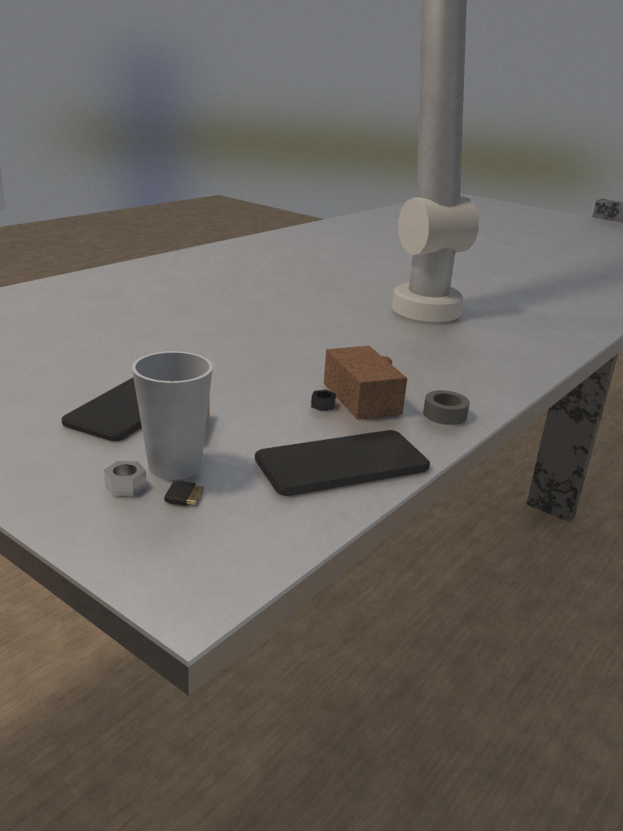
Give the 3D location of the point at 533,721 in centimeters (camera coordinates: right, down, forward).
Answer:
(48.7, 67.2, 162.6)

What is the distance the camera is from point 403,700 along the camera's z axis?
5.433 ft

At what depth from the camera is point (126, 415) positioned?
77.1 cm

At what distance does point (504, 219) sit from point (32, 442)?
4.813 feet

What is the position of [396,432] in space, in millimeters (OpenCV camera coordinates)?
(89, 18, 773)

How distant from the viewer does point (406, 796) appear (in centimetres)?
144.4

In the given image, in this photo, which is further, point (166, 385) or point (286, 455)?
point (286, 455)

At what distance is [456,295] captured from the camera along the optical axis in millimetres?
1133

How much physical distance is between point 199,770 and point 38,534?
106.2 centimetres

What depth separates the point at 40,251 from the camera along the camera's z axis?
15.594 ft

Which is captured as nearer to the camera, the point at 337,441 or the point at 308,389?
the point at 337,441

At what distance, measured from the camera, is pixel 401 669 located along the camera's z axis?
5.709 ft

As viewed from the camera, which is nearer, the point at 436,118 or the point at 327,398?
the point at 327,398

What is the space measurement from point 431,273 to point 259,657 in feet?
3.459

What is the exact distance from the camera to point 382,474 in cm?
70.0

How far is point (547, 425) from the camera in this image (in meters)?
2.276

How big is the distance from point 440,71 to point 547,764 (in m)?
1.335
